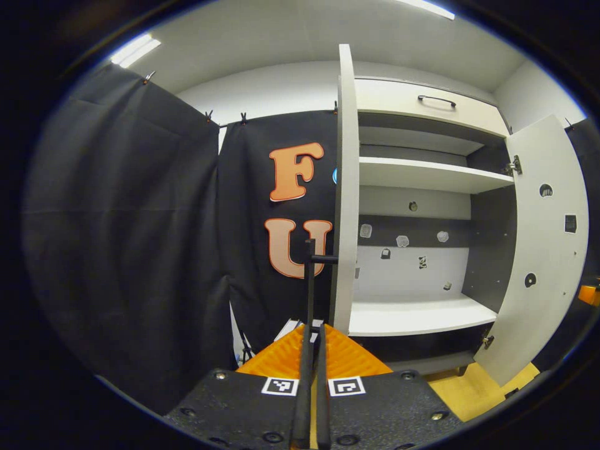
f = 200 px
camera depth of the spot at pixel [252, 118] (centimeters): 107
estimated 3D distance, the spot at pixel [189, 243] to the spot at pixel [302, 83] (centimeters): 145
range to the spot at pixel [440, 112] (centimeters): 35
